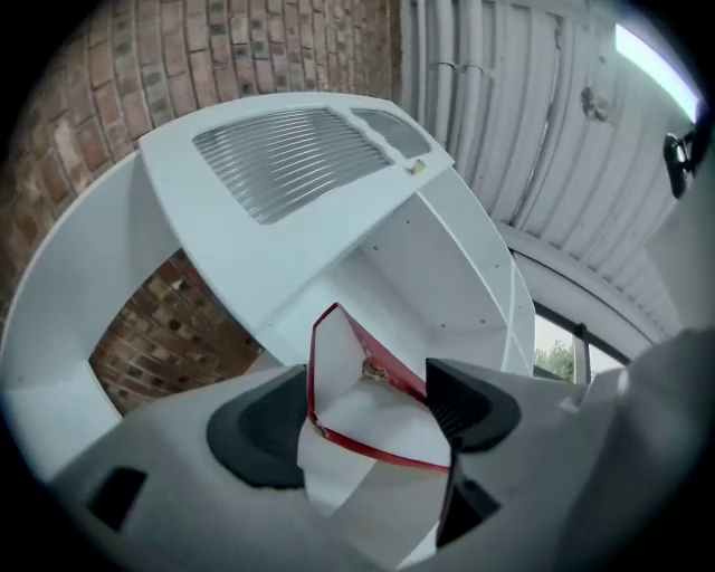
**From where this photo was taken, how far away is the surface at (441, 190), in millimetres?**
Depth: 498 mm.

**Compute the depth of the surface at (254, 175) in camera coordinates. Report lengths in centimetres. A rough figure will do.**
Estimated at 14 cm.

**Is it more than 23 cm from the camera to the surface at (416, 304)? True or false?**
true

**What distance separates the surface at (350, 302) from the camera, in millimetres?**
Looks like 427 mm.

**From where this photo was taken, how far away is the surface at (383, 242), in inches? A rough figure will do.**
Looks like 16 in.

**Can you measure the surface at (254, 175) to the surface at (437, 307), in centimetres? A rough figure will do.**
Estimated: 48 cm.

